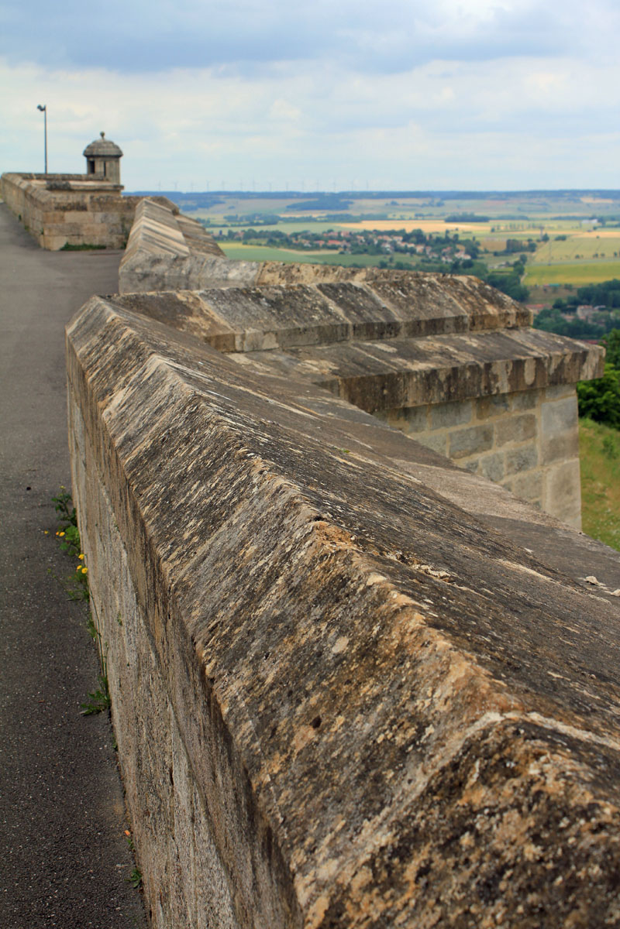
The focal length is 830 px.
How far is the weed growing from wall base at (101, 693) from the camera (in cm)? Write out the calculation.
Opposite edges: (90, 616), (81, 716)
Physical size ≈ 38.7 cm
Apparent size = √((90 − 81)² + (716 − 616)²) = 100 px
Distance = focal length × physical size / apparent size = 830 × 38.7 / 100 = 321.2 cm
